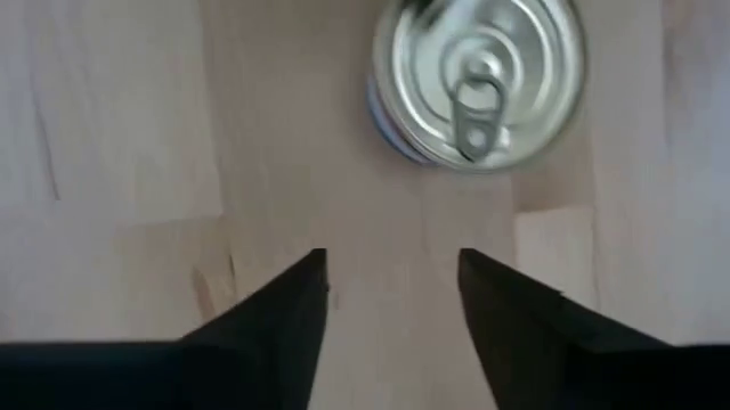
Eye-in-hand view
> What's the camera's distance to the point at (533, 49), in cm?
About 14.1cm from the camera.
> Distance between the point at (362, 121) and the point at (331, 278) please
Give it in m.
Looks like 0.079m.
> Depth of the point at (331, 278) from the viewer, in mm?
Close to 183mm.
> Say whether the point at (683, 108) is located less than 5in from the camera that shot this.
nope
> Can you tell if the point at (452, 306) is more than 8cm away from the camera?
yep
